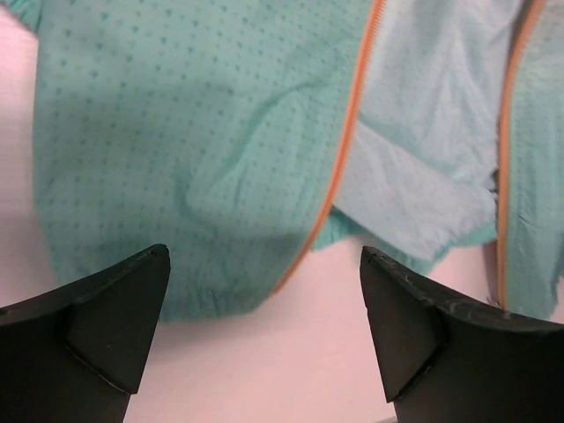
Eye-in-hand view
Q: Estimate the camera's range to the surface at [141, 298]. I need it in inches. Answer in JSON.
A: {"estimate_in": 4.7}
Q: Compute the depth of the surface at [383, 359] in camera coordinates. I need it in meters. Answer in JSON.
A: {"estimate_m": 0.117}
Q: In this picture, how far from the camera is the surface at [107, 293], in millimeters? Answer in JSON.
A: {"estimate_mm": 97}
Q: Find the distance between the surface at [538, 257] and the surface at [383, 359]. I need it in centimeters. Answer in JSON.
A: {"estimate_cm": 22.8}
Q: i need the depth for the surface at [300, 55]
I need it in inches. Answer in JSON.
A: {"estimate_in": 6.1}
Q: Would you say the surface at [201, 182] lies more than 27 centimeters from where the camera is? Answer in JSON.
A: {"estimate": false}
